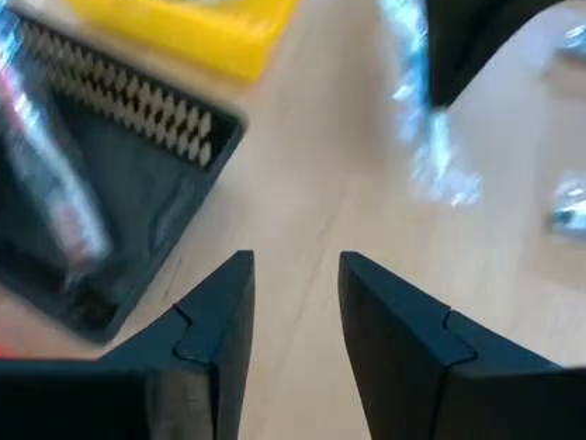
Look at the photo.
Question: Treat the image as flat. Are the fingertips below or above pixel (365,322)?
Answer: In the image, the fingertips are above pixel (365,322).

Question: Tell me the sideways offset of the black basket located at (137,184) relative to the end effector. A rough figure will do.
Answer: My estimate is 7 cm left.

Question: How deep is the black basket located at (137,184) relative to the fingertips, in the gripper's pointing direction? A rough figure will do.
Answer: 13 cm forward.

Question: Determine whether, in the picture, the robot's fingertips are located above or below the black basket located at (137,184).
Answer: The robot's fingertips appear below the black basket located at (137,184) in the picture.

